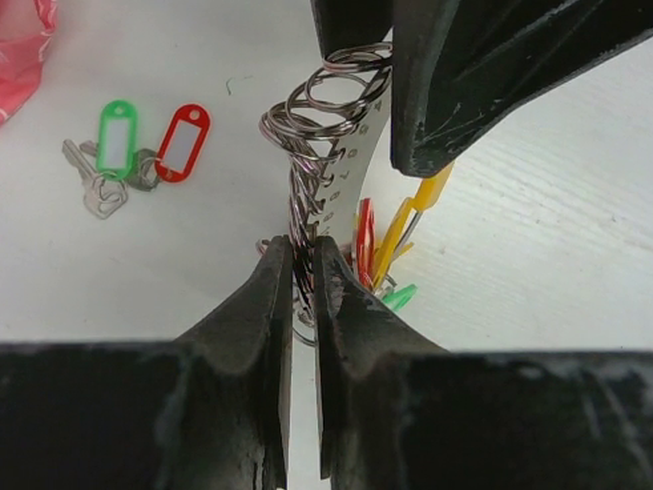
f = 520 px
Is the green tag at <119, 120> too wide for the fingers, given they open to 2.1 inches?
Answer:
No
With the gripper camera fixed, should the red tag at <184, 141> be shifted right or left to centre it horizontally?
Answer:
Right
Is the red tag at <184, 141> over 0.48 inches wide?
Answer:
Yes
